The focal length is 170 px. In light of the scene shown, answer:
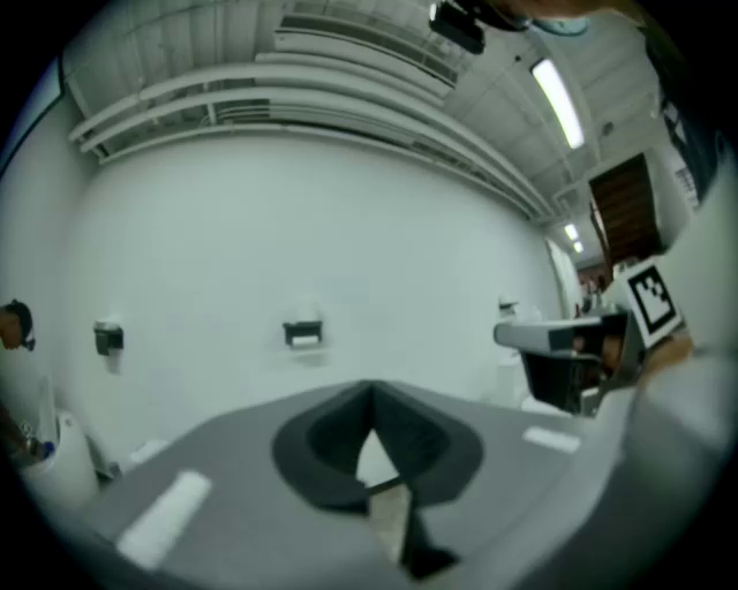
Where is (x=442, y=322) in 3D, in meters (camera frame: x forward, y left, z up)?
(1.115, -0.479, -0.185)

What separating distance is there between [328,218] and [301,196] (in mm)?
224

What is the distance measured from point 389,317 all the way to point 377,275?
0.248 metres

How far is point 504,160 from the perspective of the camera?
149.8 cm

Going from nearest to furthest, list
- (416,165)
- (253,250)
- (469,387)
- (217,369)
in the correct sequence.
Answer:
1. (217,369)
2. (253,250)
3. (469,387)
4. (416,165)

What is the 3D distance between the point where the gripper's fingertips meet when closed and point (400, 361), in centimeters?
89.9

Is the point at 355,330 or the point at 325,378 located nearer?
the point at 325,378

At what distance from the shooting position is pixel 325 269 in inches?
35.19

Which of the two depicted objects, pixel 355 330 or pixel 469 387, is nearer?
pixel 355 330

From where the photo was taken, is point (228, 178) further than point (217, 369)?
Yes

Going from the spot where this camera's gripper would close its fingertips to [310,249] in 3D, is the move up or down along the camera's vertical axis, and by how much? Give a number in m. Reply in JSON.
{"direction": "up", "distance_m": 0.296}

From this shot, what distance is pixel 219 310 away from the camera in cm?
64.7

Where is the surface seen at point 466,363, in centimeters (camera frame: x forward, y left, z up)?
(112.6, -69.4, -50.3)

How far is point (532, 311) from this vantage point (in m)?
1.800

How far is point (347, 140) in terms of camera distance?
1229 mm

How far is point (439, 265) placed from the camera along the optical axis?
1.231m

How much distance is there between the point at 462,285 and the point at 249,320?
1.426 metres

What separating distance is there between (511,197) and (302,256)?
3139mm

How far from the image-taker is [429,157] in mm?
1441

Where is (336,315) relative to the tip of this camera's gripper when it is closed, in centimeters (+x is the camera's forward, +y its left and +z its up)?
(74.8, 18.3, -4.9)

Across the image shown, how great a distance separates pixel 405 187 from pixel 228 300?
1.479m

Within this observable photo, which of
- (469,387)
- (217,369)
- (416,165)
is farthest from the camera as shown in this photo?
(416,165)

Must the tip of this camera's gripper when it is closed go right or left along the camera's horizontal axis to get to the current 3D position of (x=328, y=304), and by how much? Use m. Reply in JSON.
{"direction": "left", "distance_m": 0.223}

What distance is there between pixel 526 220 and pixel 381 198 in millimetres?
3541

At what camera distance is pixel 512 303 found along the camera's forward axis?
143.1 centimetres

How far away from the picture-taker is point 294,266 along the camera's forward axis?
32.77 inches

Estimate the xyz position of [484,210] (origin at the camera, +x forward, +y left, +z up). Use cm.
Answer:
(184.5, -143.8, 107.1)
